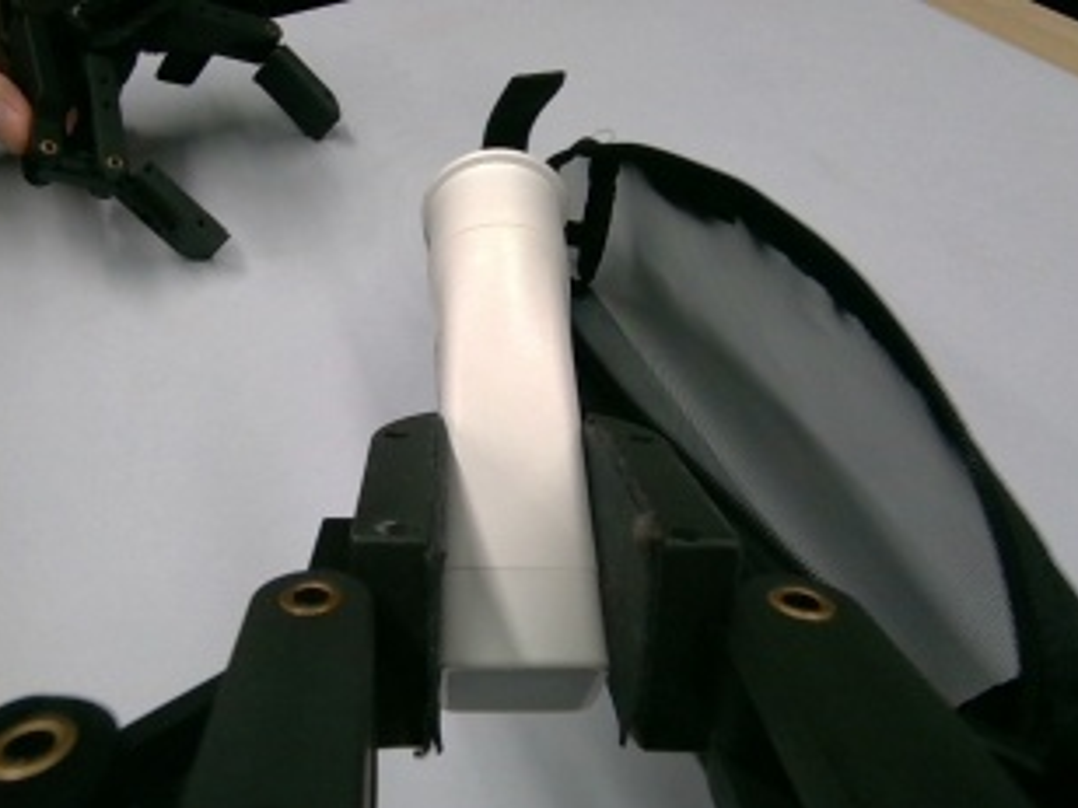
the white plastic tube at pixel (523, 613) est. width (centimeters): 1.7
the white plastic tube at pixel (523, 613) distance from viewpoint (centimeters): 8.5
